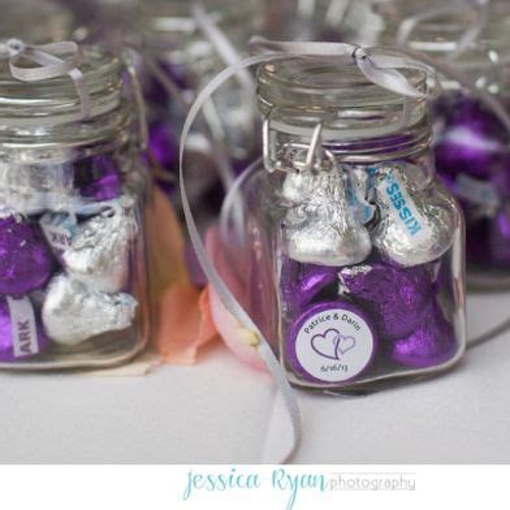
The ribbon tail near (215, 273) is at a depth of 39.4 cm.
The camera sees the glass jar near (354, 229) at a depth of 37.5 cm.
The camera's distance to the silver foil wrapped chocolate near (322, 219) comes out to 37.7 cm.
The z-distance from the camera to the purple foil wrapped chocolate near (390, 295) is 37.7 cm.
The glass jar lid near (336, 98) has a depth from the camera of 38.7 cm.
